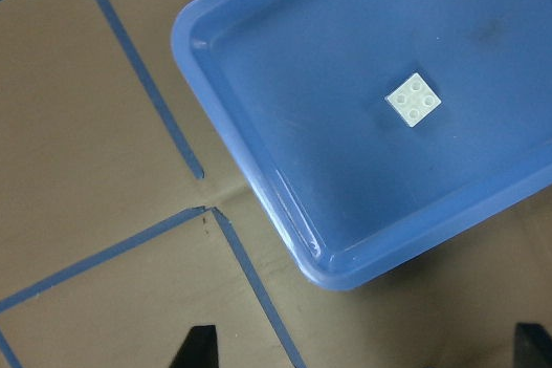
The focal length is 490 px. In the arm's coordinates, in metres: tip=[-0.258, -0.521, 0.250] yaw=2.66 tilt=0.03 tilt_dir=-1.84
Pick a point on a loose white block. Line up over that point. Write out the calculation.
Loose white block: pixel (412, 100)
Spot straight below the gripper: (349, 196)
Gap right in the picture ≈ 0.052 m
Gap up in the picture ≈ 0.082 m
Picture right, in the arm's axes = (cos(yaw), sin(yaw)) = (cos(2.66), sin(2.66)) = (-0.886, 0.463)
Picture up, in the arm's axes = (-sin(yaw), cos(yaw)) = (-0.463, -0.886)
Move = gap right × picture right + gap up × picture up = 0.052 × (-0.886, 0.463) + 0.082 × (-0.463, -0.886) = (-0.084, -0.049) m
Goal = tip + move = (-0.258, -0.521) + (-0.084, -0.049) = (-0.342, -0.570) m
Distance to move = √((-0.084)² + (-0.049)²) = 0.097 m
Lined up already (within 0.02 m)? 0.097 ≥ 0.02, so no
